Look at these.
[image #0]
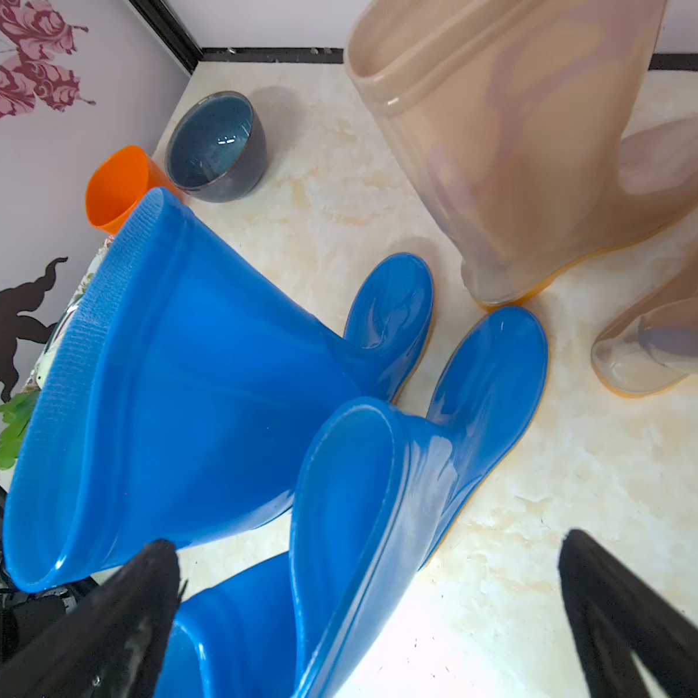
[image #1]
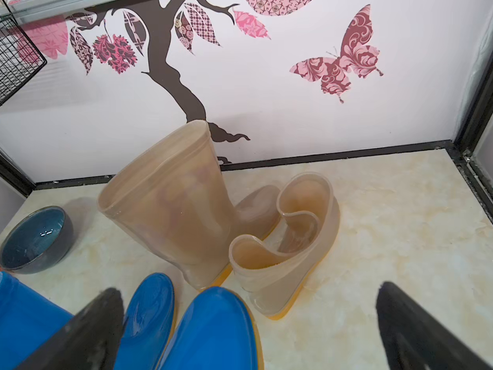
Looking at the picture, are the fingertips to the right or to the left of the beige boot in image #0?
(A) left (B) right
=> (A) left
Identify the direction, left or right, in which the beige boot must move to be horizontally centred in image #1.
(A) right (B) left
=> (A) right
